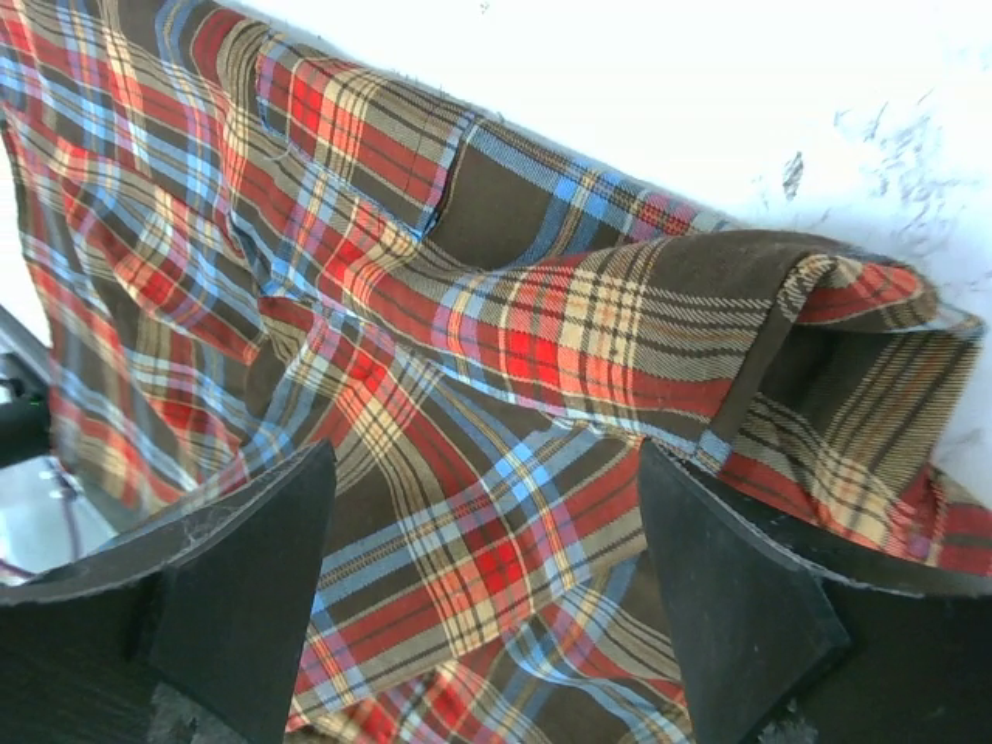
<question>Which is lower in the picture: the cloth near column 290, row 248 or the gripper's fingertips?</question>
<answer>The gripper's fingertips.</answer>
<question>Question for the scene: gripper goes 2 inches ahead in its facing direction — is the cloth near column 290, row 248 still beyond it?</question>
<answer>Yes.</answer>
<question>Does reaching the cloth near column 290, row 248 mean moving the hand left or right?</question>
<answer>left</answer>
